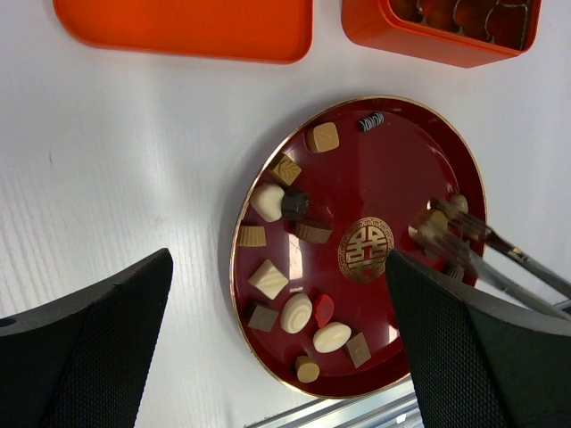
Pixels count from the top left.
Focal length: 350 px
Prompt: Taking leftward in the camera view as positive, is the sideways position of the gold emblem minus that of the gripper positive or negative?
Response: Negative.

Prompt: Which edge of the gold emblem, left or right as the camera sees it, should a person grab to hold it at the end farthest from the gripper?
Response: Right.

